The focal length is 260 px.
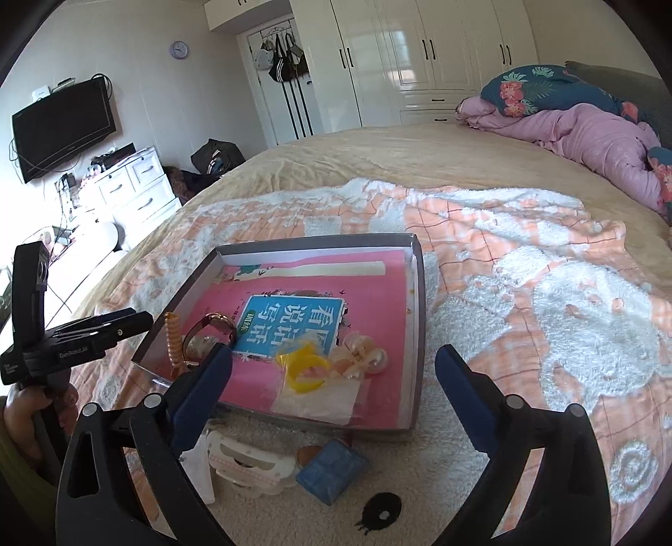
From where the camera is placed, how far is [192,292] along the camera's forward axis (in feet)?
1.094

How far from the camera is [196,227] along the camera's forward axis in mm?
575

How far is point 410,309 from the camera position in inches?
10.22

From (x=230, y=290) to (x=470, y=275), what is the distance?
0.314 metres

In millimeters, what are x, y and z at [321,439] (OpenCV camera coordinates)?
(-10, 128, 174)

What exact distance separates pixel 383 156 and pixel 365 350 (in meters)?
0.738

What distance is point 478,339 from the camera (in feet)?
0.665

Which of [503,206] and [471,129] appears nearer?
[503,206]

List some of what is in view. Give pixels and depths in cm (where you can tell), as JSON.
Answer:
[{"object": "small blue box", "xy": [332, 468], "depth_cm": 13.2}, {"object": "yellow rings", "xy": [304, 368]}]

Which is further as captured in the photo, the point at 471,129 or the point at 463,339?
the point at 471,129

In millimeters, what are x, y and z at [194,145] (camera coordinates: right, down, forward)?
(-1304, -1222, 1936)

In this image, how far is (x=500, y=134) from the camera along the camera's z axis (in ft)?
3.204

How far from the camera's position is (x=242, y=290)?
33.7 centimetres

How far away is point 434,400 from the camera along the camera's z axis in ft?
0.582

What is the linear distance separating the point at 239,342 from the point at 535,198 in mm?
553

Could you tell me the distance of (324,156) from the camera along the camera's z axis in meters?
0.903

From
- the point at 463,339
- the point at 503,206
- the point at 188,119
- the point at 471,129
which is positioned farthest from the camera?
the point at 188,119

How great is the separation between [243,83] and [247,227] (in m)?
3.217
